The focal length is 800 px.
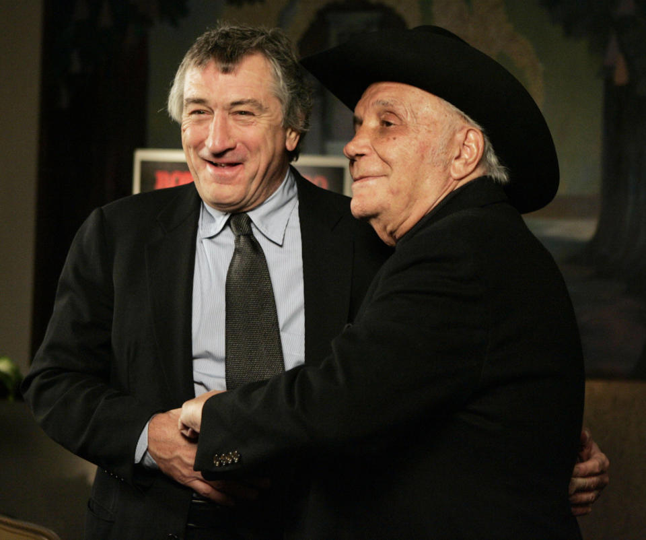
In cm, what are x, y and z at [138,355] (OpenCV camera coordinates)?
(-41, 19, 178)

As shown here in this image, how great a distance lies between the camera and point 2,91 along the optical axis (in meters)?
5.35

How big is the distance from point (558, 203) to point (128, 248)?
4.20 meters

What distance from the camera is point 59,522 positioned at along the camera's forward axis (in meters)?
2.61

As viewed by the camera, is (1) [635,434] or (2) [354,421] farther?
(1) [635,434]

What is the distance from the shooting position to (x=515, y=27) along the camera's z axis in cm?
547

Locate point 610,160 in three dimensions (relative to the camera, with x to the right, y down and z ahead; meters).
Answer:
(1.95, -0.74, 5.42)

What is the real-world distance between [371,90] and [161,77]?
4449 mm

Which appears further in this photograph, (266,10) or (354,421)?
(266,10)

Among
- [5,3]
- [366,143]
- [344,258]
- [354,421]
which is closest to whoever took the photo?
[354,421]

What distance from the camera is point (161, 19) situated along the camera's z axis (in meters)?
5.74

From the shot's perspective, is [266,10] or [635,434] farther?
[266,10]

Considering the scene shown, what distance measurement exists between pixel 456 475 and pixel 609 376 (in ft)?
14.3

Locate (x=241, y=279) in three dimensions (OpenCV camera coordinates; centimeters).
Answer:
(-19, 2, 185)

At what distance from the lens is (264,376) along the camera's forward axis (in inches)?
68.7

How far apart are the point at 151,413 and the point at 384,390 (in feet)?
2.12

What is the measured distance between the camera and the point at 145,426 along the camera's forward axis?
1663 millimetres

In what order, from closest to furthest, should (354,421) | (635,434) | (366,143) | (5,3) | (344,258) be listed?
(354,421), (366,143), (344,258), (635,434), (5,3)

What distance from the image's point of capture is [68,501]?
8.59ft

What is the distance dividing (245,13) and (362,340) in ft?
16.1

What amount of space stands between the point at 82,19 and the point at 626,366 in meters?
4.47

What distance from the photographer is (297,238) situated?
1948mm

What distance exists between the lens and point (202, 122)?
74.4 inches
